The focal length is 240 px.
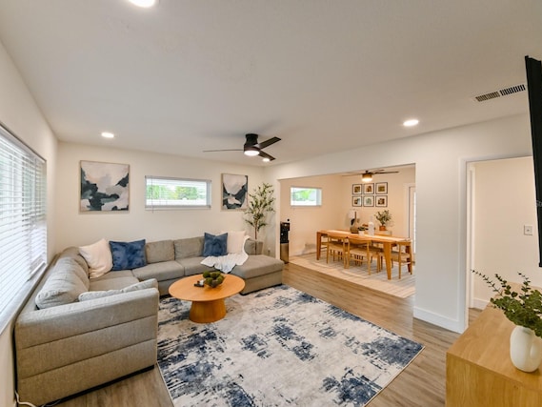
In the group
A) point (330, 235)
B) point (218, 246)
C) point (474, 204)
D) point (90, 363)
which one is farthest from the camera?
point (330, 235)

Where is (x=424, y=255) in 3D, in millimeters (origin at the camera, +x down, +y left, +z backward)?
(688, -2004, -3159)

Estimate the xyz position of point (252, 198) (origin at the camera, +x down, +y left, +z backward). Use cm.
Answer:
(-11, 46, -580)

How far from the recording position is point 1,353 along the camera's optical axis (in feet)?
4.45

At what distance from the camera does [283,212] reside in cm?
642

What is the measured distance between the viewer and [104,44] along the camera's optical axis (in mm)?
1356

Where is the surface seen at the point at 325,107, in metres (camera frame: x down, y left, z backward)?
(-0.92, -0.51, -2.28)

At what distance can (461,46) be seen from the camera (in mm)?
1389

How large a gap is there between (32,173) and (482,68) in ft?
13.0

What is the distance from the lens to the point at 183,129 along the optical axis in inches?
116

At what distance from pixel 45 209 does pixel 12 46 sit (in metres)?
2.07

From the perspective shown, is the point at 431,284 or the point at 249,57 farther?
the point at 431,284

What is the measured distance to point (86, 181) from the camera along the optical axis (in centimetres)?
376

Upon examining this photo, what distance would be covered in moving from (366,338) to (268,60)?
2.88m

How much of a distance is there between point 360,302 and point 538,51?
10.6 feet

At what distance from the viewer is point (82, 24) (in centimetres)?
120

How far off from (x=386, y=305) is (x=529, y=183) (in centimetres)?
239

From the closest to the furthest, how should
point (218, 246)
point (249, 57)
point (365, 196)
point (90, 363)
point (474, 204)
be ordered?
1. point (249, 57)
2. point (90, 363)
3. point (474, 204)
4. point (218, 246)
5. point (365, 196)

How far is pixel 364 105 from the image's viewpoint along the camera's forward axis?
87.5 inches

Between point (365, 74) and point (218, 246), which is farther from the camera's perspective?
point (218, 246)

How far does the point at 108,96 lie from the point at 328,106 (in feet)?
6.50

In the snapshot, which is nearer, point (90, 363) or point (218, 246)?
point (90, 363)

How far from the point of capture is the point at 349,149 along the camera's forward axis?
158 inches
